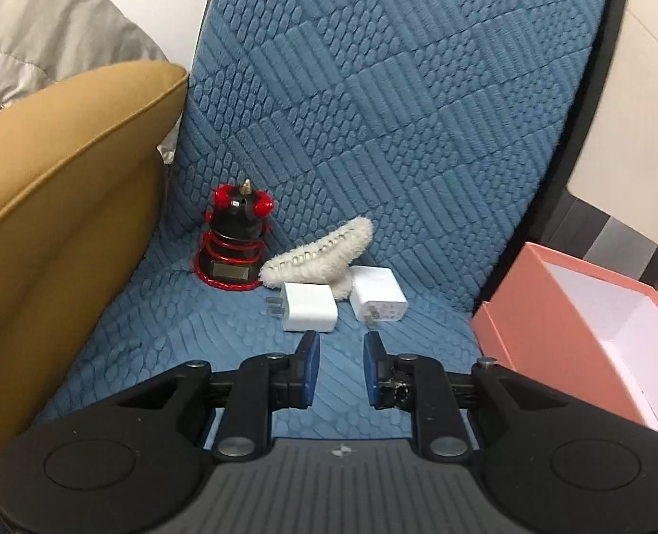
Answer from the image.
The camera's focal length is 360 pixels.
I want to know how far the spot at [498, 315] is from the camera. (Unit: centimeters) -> 34.7
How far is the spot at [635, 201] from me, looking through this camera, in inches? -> 12.2
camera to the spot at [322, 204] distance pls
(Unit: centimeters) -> 32.3
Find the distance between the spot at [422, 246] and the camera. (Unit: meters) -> 0.346
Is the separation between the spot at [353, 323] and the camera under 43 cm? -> yes
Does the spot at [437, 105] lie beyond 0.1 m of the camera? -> yes
